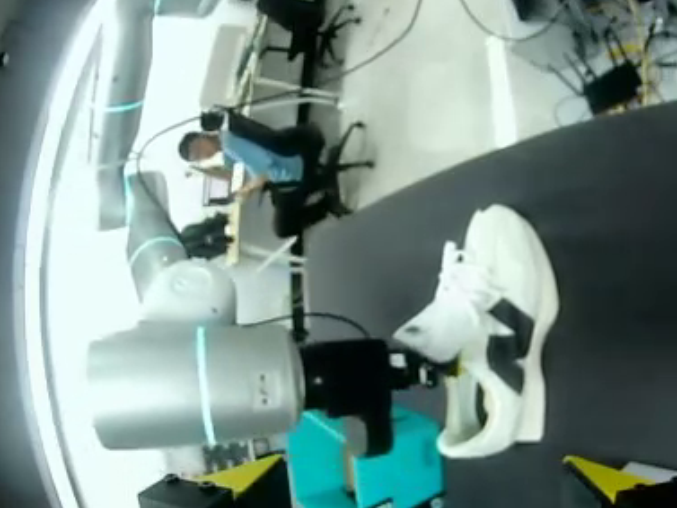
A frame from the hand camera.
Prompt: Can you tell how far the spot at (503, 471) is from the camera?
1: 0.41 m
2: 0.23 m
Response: 1

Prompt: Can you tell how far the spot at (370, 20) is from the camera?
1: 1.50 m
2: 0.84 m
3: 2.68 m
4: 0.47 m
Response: 3

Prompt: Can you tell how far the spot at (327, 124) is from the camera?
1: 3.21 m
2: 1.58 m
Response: 1

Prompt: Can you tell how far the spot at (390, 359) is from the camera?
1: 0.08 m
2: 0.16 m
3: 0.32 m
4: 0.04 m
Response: 3

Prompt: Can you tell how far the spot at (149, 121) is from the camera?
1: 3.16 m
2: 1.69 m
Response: 1

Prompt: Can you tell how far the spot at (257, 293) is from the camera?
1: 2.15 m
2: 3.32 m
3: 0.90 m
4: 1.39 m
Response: 2

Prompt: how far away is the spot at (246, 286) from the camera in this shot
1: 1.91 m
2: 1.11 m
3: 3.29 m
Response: 3

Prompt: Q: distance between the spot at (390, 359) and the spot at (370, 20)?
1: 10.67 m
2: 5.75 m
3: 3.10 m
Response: 3

